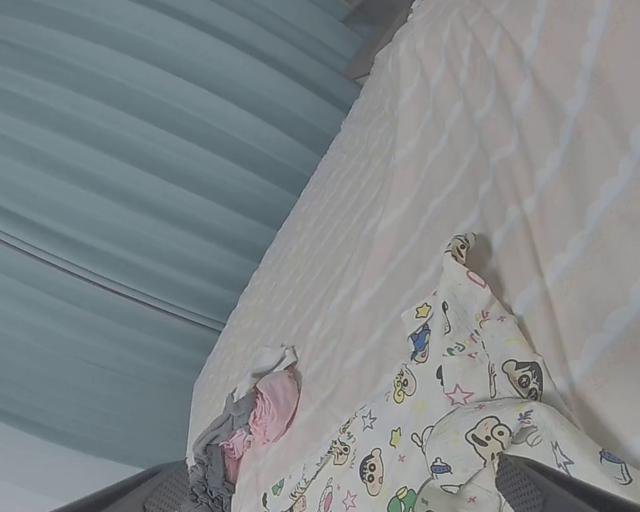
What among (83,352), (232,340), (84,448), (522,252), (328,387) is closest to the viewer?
(522,252)

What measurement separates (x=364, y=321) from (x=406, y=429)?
0.658ft

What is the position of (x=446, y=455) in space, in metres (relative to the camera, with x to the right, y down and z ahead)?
(0.102, 0.158, 0.223)

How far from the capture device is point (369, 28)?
4.178 feet

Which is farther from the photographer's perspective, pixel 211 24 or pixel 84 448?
pixel 84 448

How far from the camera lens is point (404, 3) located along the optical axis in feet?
3.327

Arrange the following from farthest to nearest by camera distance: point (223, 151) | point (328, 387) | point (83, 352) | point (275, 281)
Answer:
1. point (83, 352)
2. point (223, 151)
3. point (275, 281)
4. point (328, 387)

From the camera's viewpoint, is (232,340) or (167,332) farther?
(167,332)

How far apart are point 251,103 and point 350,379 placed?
122.3 cm

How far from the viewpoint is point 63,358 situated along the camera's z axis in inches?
62.16

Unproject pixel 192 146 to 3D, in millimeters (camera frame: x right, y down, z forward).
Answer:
(-535, -469, 1328)

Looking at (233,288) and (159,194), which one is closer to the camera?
(159,194)

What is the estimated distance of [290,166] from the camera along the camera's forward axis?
1.445m

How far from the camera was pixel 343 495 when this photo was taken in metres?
0.343

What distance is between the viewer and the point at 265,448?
1.961ft

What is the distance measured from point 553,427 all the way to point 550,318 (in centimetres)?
10.4

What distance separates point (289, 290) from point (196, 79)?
976 mm

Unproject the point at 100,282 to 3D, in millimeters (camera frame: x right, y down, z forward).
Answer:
(-1087, 107, 1452)

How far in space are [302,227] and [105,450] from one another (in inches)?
91.38

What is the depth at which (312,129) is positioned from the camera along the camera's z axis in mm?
1404

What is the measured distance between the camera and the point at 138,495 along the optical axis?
0.058 m

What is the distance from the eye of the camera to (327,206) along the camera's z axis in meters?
0.884

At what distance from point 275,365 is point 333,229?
33.7cm
